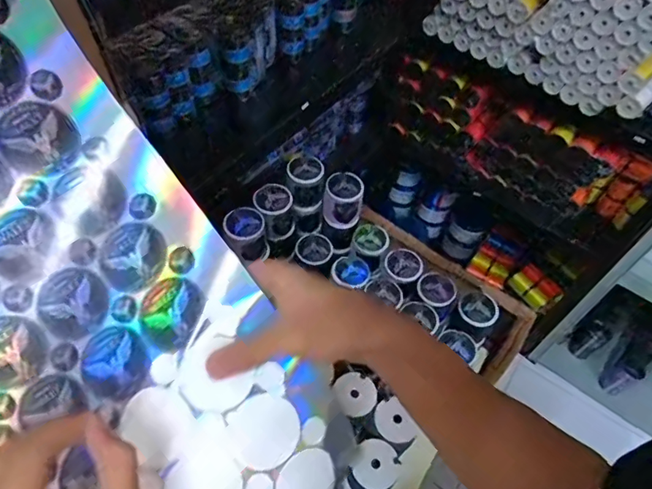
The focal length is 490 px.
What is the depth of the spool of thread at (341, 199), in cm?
74.8
